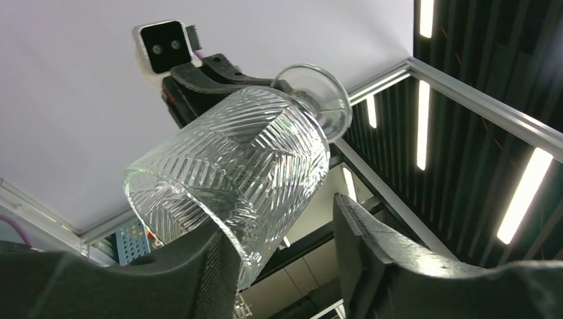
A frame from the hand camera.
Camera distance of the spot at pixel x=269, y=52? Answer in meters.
Approximately 0.65 meters.
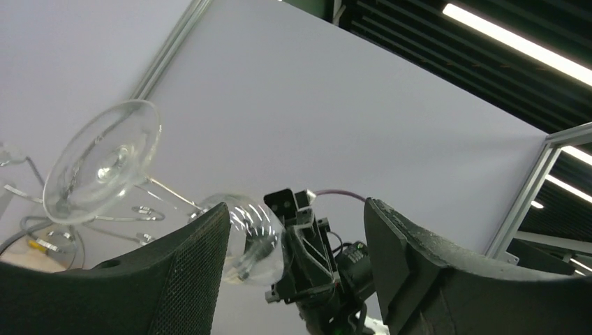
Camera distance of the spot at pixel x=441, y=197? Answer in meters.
Approximately 0.77 meters.
